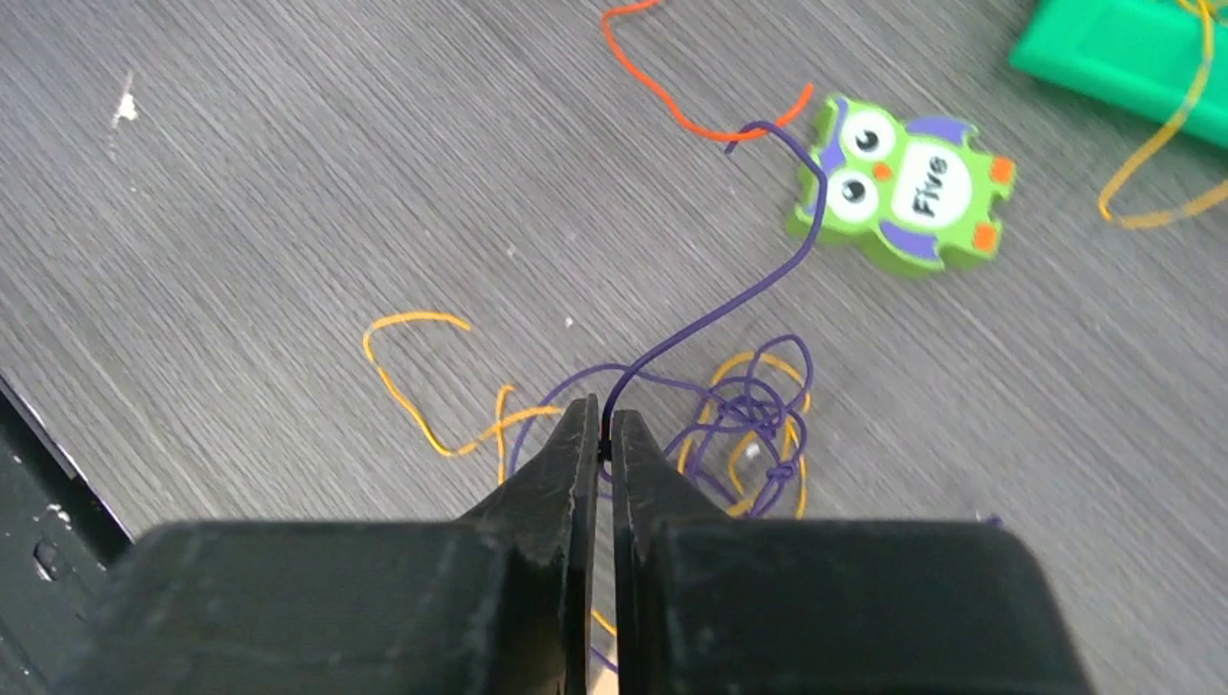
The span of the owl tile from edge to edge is 5.7 centimetres.
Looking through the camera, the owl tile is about 21.4 centimetres away.
